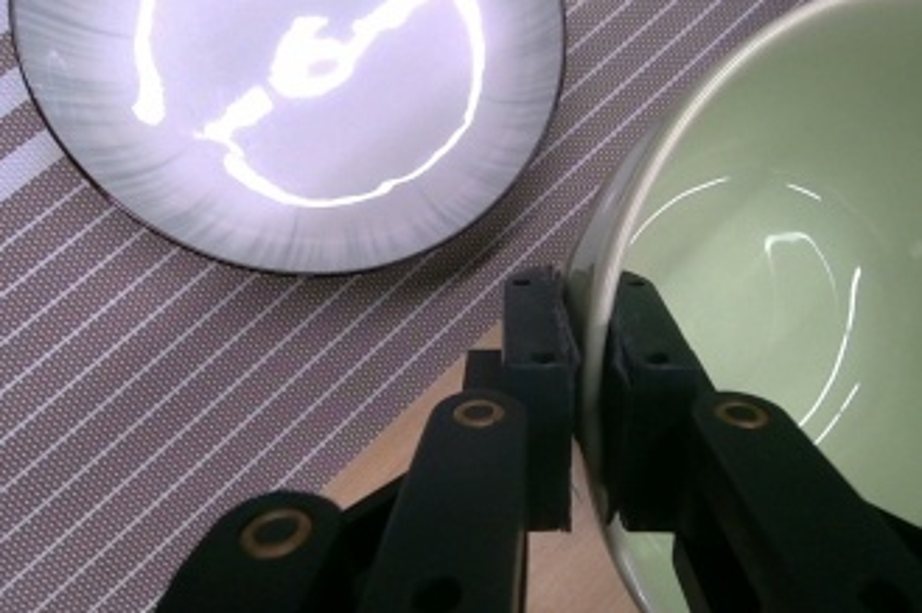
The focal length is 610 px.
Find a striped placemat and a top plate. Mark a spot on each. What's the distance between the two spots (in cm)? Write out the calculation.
Striped placemat: at (155, 382), depth ≈ 21.9 cm
Top plate: at (295, 96), depth ≈ 22.9 cm
Difference across the image ≈ 11.7 cm
Depth difference = 22.9 - 21.9 = 1.0 cm
Distance = √(difference across the image² + depth difference²) = √(11.7² + 1.0²) = 11.7 cm
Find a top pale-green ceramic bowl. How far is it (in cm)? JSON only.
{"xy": [853, 211], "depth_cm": 17.0}
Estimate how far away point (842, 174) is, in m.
0.17
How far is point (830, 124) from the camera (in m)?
0.15
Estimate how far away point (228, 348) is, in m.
0.23
